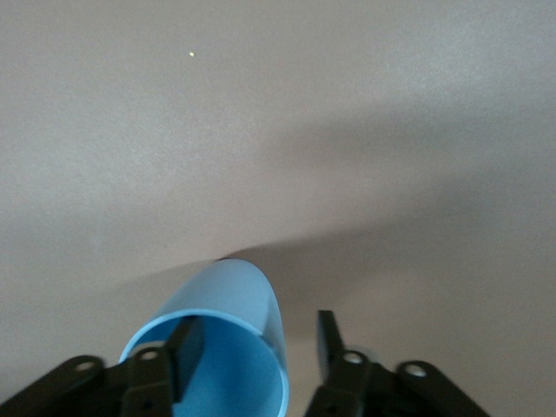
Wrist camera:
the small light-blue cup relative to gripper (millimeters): left: 14, down: 41, forward: 34
